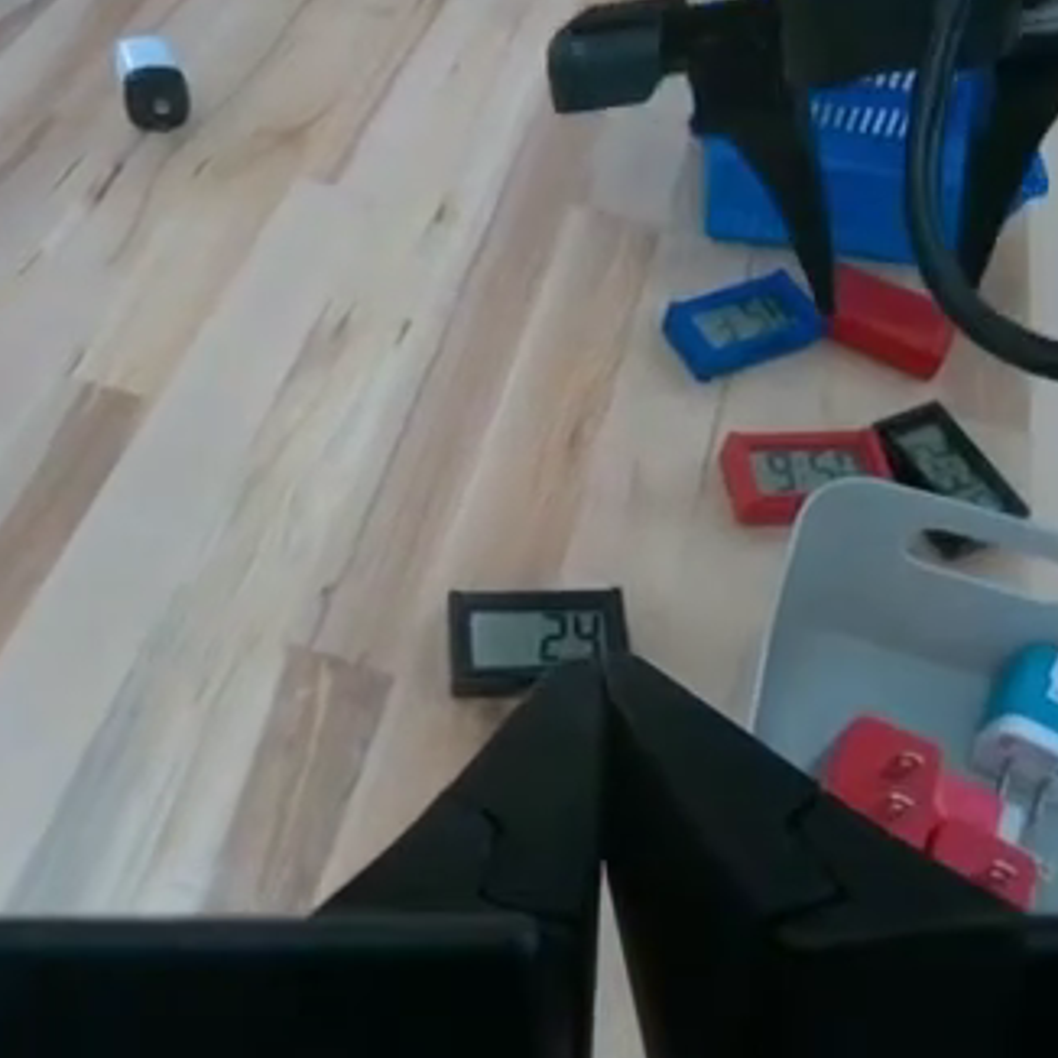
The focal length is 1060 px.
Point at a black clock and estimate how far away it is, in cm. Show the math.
Location: (520, 634)
Endpoints: (449, 644), (627, 641)
Size in pixels = sqrt((627 - 449)**2 + (644 - 641)**2) = 178 px
Actual size ~ 6.3 cm
Distance = focal length * actual size / size in pixels = 1060 * 6.3 / 178 = 37.5 cm
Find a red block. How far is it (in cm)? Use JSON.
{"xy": [887, 326], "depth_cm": 46.3}
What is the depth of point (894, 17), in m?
0.24
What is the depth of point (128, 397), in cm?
42.9
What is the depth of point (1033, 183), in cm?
46.4
